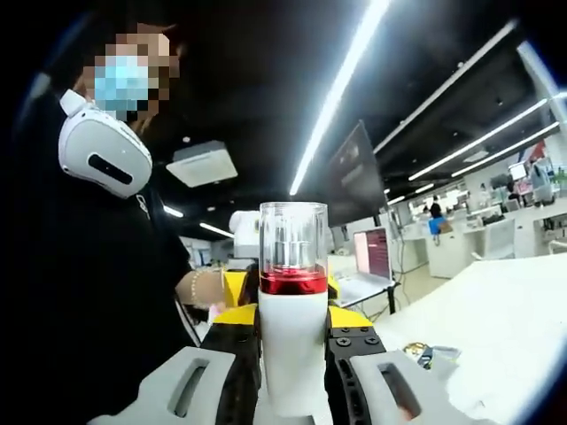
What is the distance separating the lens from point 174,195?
3.733 m

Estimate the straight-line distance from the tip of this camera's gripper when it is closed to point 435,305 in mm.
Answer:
765

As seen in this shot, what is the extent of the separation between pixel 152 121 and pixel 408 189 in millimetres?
6512

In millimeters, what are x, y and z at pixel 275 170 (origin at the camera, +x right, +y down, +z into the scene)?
(-409, -1083, 3855)

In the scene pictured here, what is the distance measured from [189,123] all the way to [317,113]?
5.878 feet

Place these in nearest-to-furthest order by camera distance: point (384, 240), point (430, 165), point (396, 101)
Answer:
point (384, 240) < point (396, 101) < point (430, 165)

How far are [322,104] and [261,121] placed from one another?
0.870 meters

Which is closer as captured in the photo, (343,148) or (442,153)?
(343,148)

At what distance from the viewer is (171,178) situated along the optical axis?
3.048 m

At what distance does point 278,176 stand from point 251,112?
6.841ft

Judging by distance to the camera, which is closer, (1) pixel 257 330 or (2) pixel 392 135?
(1) pixel 257 330

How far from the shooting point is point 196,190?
387.5cm

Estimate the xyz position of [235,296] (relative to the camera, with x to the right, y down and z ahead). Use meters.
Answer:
(-0.069, 0.087, 0.196)

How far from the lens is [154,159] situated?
230.7 centimetres

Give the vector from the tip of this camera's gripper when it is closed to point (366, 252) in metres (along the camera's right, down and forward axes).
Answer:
(0.346, 0.103, 0.759)

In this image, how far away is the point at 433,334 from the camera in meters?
0.383

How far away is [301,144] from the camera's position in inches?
121.46

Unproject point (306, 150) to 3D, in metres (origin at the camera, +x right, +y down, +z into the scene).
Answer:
(0.192, -1.160, 2.923)

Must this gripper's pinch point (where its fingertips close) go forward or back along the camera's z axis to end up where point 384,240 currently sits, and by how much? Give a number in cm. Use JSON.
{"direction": "forward", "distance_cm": 58.8}

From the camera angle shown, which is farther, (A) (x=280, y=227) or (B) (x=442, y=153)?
(B) (x=442, y=153)

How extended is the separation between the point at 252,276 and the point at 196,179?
10.634ft

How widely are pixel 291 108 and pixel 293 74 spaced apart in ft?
1.873

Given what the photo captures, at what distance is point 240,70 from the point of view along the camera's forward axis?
142.0cm

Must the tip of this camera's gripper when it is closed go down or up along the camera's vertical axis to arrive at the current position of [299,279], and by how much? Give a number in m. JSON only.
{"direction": "up", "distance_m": 0.027}

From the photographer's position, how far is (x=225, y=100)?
5.862ft

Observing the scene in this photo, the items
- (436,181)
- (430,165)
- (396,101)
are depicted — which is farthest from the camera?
(436,181)

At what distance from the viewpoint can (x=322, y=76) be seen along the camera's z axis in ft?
5.541
